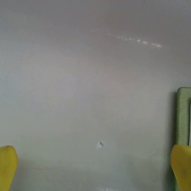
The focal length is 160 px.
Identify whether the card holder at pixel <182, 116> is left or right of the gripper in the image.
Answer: right
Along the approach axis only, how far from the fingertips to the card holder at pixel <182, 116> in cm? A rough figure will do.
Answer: 3
